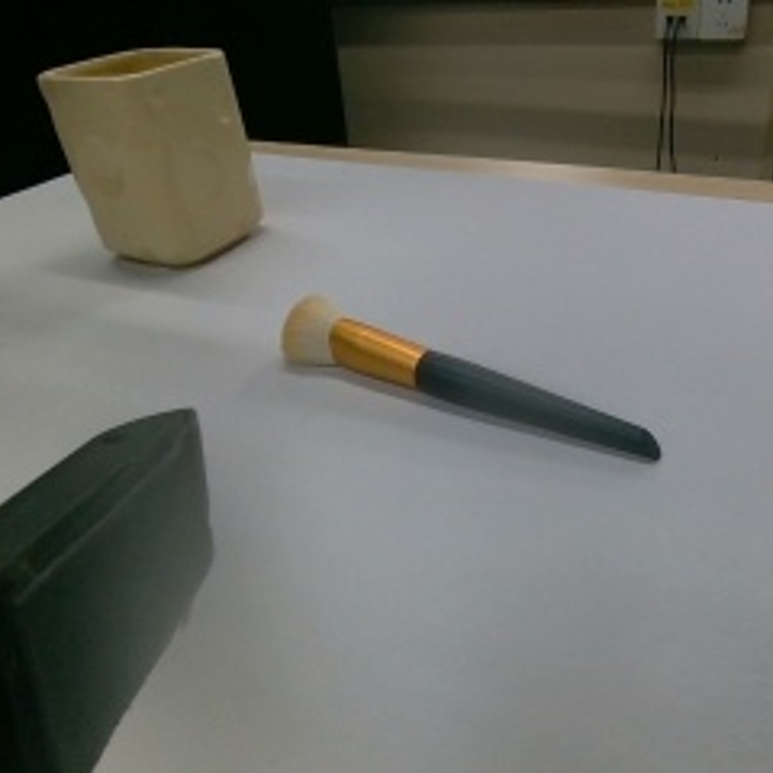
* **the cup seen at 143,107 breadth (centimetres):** 9.7
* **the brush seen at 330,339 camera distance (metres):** 0.299
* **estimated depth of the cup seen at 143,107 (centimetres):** 36.2
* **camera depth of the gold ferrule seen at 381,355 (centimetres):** 28.8
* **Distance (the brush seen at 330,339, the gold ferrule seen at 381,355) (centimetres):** 2.7
